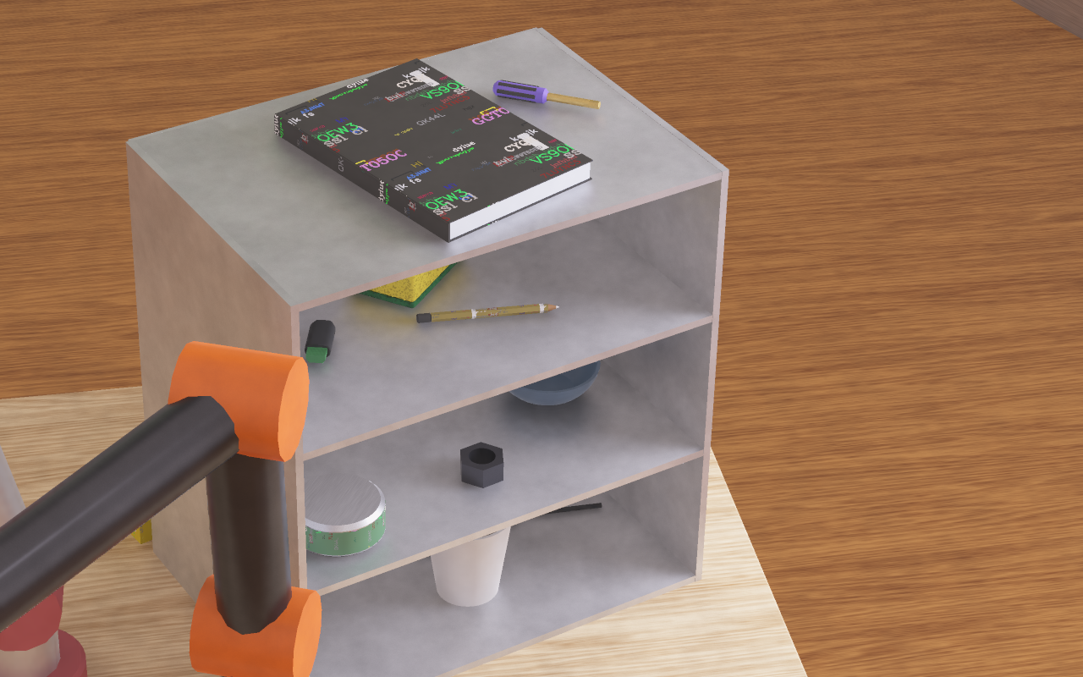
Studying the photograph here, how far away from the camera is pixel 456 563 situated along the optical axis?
268.7 centimetres

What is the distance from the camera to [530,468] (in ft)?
8.718

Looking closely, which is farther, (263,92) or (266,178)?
(263,92)

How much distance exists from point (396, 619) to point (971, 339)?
1.945 m

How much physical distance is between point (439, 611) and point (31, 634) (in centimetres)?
39.8

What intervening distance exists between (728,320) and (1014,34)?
1134 millimetres

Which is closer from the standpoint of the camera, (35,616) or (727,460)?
(35,616)

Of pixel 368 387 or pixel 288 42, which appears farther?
pixel 288 42

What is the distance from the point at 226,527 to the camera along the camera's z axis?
234.5 centimetres

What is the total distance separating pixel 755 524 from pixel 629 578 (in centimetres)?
131.1

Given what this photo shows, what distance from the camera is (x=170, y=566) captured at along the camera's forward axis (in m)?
2.764

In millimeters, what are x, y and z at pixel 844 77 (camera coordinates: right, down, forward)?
(542, -467, 5156)

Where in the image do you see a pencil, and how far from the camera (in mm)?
(485, 312), 2588 mm

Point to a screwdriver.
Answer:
(537, 95)

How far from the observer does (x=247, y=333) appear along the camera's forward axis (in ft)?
7.954

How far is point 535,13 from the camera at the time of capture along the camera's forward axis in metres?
5.334

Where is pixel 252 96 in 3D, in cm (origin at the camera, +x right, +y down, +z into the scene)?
(-50.6, -42.3, 505.0)

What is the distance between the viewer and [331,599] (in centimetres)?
272.9

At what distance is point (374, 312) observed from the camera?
259.6 centimetres
